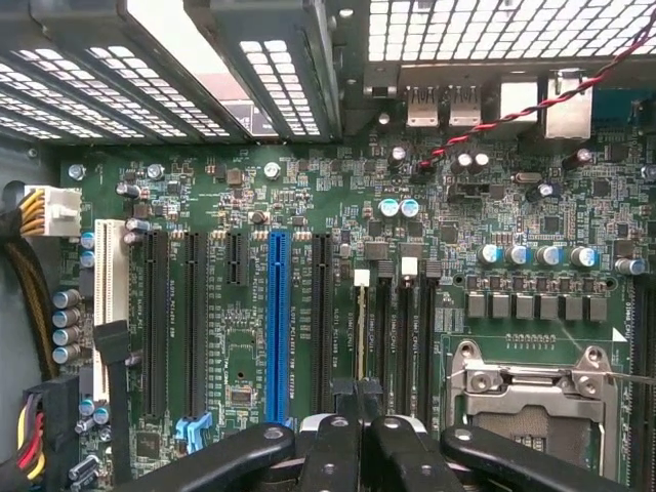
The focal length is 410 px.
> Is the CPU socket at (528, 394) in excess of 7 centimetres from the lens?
Yes.
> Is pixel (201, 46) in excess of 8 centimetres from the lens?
Yes.
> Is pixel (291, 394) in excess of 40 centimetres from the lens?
No.
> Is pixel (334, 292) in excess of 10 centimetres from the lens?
Yes.
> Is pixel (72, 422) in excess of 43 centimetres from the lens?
No.
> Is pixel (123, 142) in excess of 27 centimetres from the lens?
No.
